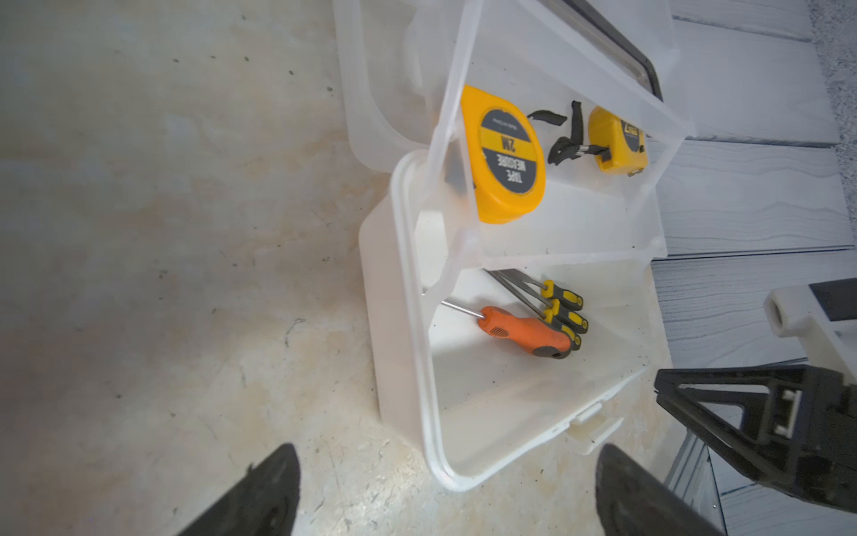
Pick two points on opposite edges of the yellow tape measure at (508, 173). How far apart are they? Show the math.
True span: about 5.6 cm
Edges: (496, 97), (516, 218)
Apparent span = sqrt((516 - 496)^2 + (218 - 97)^2) = 123 px
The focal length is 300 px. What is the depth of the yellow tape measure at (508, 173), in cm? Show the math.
Distance = focal length * true span / apparent span = 300 * 5.6 / 123 = 13.7 cm
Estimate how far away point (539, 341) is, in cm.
25.3
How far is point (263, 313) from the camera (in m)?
0.158
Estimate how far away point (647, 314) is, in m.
0.482
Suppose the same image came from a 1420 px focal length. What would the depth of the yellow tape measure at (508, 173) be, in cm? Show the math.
Distance = focal length * true span / apparent span = 1420 * 5.6 / 123 = 64.7 cm
